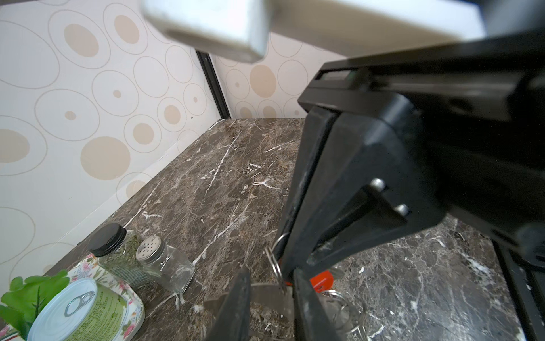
Q1. Compare the depth of the spot at pixel 218,147 and the spot at pixel 186,321. Which is farther?
A1. spot at pixel 218,147

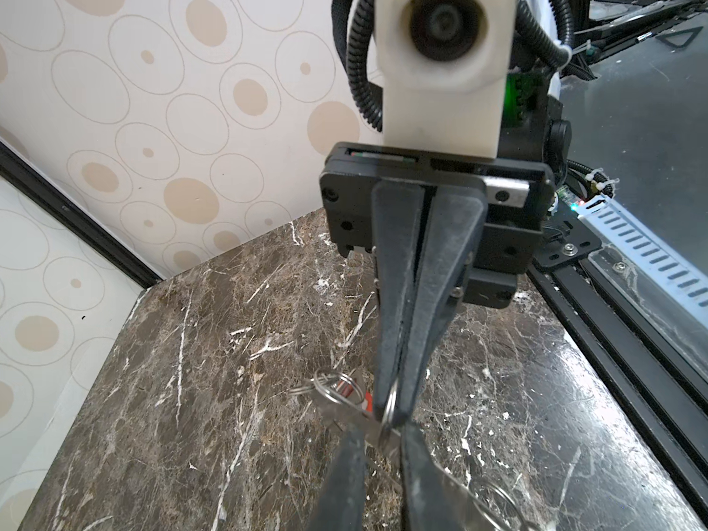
Q2. Compare the depth of the spot at pixel 526,318 and the spot at pixel 78,157. Which is farther?
A2. spot at pixel 78,157

